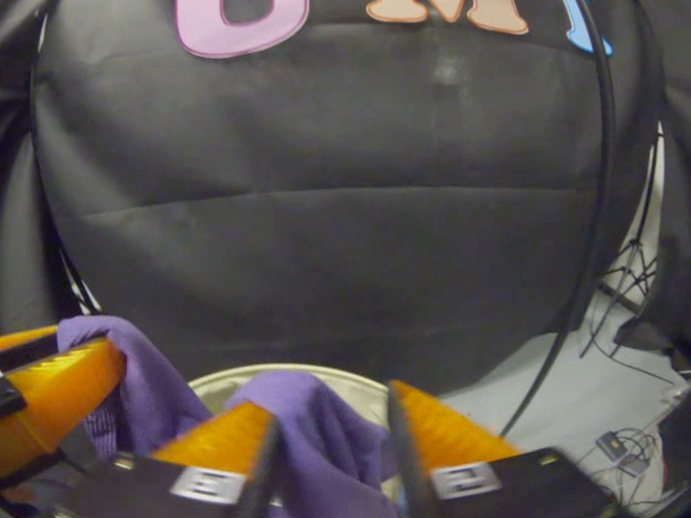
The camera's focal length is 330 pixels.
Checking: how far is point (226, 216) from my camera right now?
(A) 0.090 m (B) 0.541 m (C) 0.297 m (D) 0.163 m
(B) 0.541 m

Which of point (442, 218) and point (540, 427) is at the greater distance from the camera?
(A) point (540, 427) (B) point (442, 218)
(A) point (540, 427)

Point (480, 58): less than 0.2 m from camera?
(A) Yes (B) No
(B) No

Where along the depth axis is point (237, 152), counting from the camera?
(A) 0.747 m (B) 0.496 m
(B) 0.496 m

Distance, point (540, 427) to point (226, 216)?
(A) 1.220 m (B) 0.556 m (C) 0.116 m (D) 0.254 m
(A) 1.220 m

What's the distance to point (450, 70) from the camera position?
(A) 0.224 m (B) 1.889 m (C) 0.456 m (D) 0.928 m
(C) 0.456 m

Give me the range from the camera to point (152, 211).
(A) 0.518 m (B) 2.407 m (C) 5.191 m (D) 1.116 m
(A) 0.518 m

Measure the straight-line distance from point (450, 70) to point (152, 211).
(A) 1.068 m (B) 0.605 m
(B) 0.605 m

